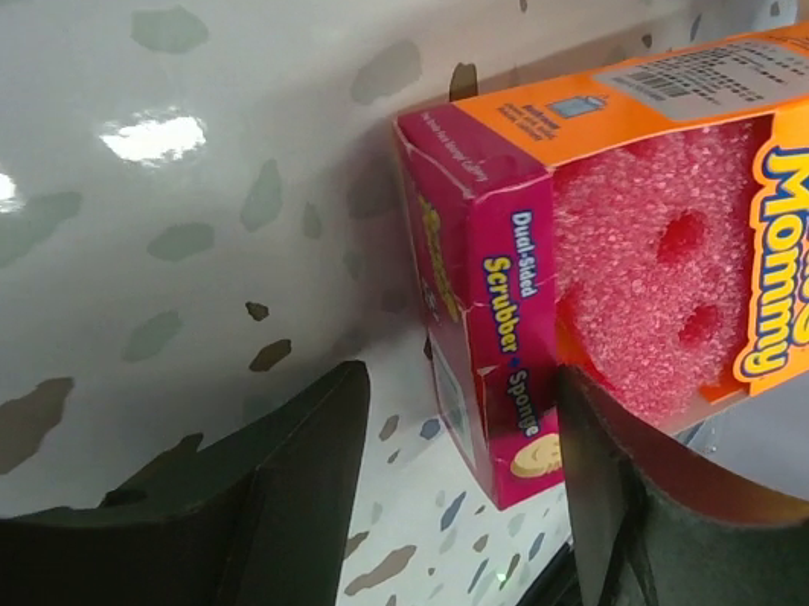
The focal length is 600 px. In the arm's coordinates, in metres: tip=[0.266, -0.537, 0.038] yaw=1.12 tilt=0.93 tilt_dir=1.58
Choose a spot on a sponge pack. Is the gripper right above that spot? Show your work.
Sponge pack: at (674, 224)
Spot straight below the gripper: (459, 372)
Error right in the image ≈ 0.034 m
Error up in the image ≈ 0.039 m
Image right, in the arm's axes = (cos(yaw), sin(yaw)) = (cos(1.12), sin(1.12)) = (0.436, 0.900)
Image up, in the arm's axes = (-sin(yaw), cos(yaw)) = (-0.900, 0.436)
Move = error right × image right + error up × image up = 0.034 × (0.436, 0.900) + 0.039 × (-0.900, 0.436) = (-0.020, 0.048) m
Goal = tip + move = (0.266, -0.537) + (-0.020, 0.048) = (0.246, -0.489) m
Length of the move = √((-0.020)² + 0.048²) = 0.052 m
Lined up (within 0.02 m)? 0.052 ≥ 0.02, so no
